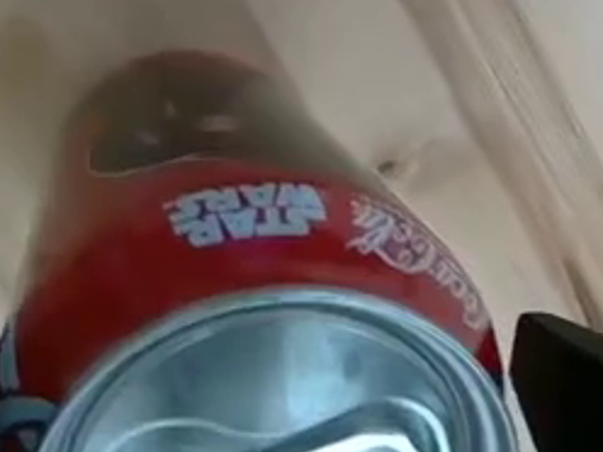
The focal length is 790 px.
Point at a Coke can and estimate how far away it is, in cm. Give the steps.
Pixel: (251, 448)
Edges: (4, 354), (500, 359)
Apparent span = √((500 − 4)² + (359 − 354)²) = 496 px
Real span ≈ 5.7 cm
Distance = focal length × real span / apparent span = 790 × 5.7 / 496 = 9.1 cm
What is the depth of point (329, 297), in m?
0.08
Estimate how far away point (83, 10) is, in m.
0.18
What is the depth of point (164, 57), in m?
0.19
